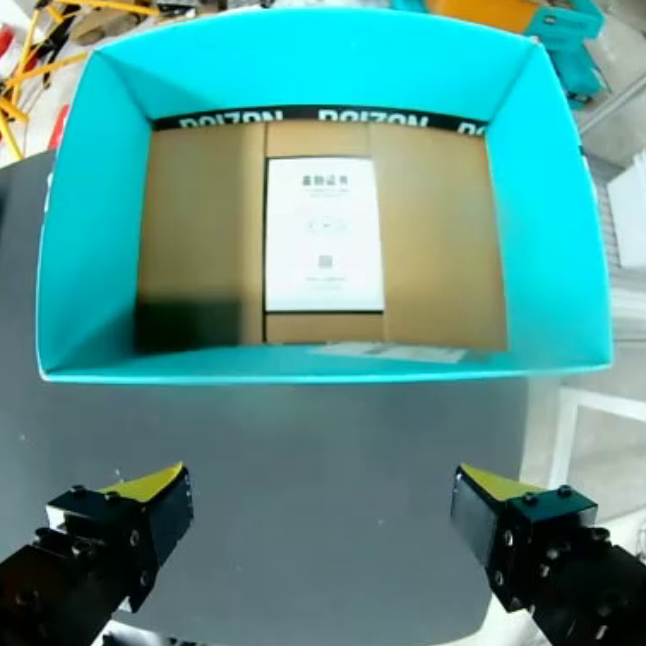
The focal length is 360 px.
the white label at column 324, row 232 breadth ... 11 centimeters.
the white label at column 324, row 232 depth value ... 35 centimeters.
